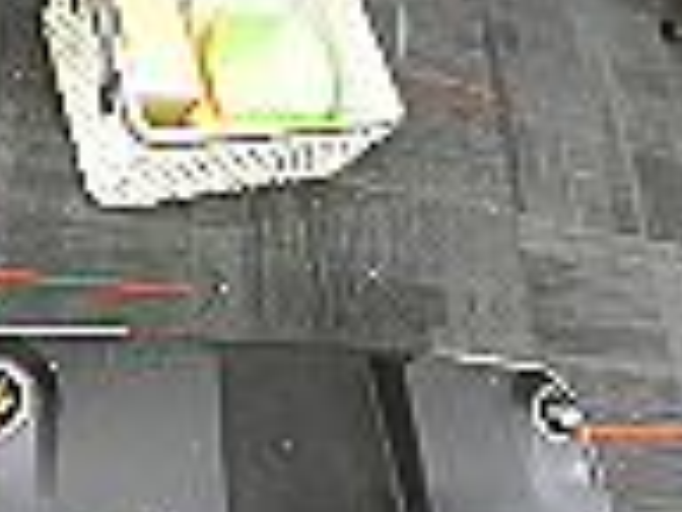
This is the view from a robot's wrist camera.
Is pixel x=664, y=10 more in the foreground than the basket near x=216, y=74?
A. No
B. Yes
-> A
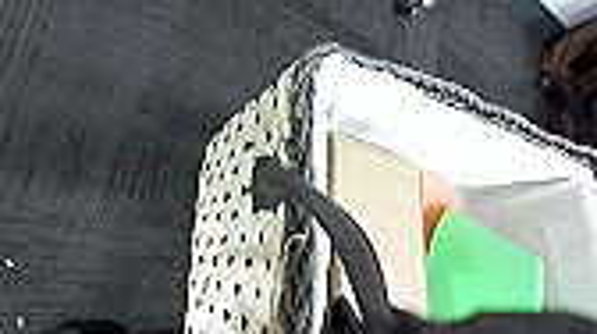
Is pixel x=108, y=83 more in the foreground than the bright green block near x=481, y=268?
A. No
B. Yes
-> A
